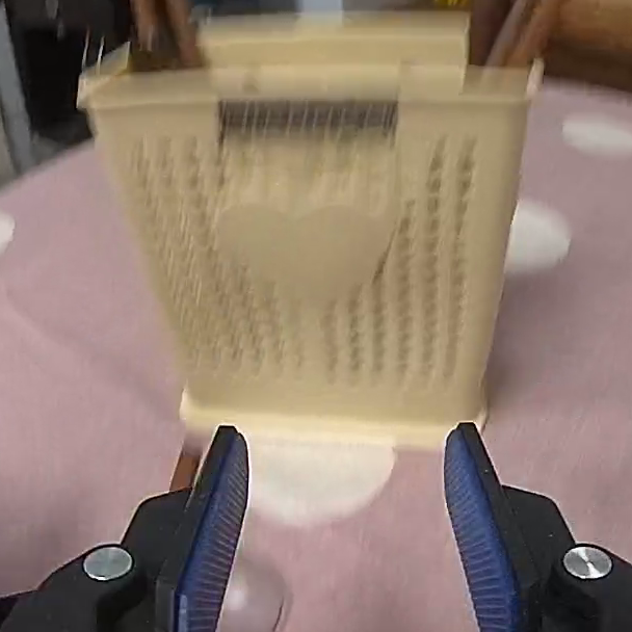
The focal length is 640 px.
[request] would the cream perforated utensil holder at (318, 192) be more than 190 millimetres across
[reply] nope
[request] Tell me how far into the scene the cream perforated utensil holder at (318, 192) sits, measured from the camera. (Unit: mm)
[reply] 194 millimetres
